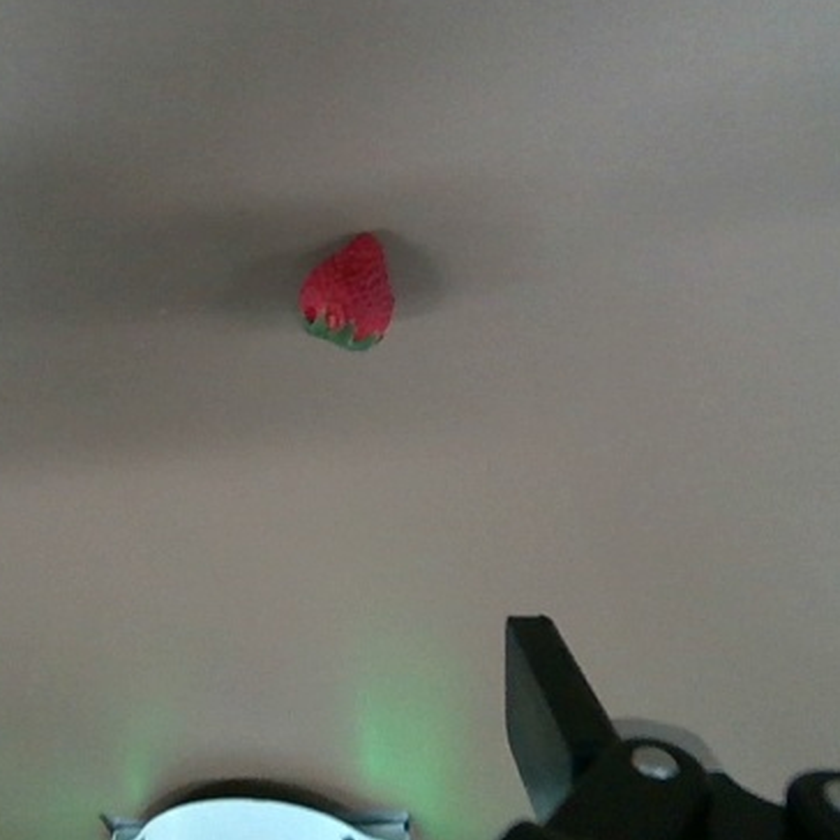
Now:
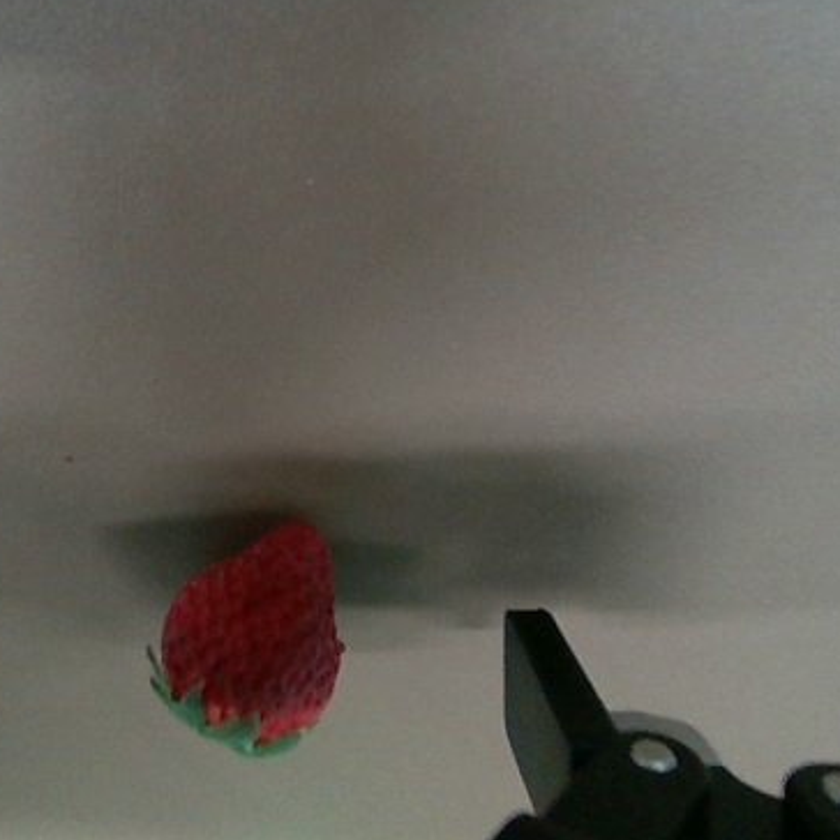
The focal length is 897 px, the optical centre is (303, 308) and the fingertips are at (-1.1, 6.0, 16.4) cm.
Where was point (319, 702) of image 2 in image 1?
[386, 319]
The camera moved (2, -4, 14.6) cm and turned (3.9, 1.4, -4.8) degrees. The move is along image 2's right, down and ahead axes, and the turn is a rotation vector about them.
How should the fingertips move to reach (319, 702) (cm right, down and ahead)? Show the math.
In image 1: (386, 319)
Lens distortion: small
Corrected for the turn = (386, 319) rotated by (-3.9, -1.4, 4.8) degrees = (360, 386)
Shift in y = 386 - 702 = -316 px
Pixels from centre = 386 - 308 = 78 px
Depth = (focal length · move down - pixels from centre · move ahead) / shift = (897 · (-4) - 78 · 14.6) / (-316) = (-3588 - 1138.8) / (-316) = -4726.8 / (-316) = 15.0 cm
Right of the camera = (x - centre x) · depth / focal length = (319 - 303) · 15.0 / 897 = 0.3 cm
Down from the camera = (y - centre y) · depth / focal length = (702 - 308) · 15.0 / 897 = 6.6 cm
From the fingertips = (right, down, depth) - fingertips = (0.3, 6.6, 15.0) - (-1.1, 6.0, 16.4) = (1.4, 0.6, -1.4) cm
Between the fingers? yes
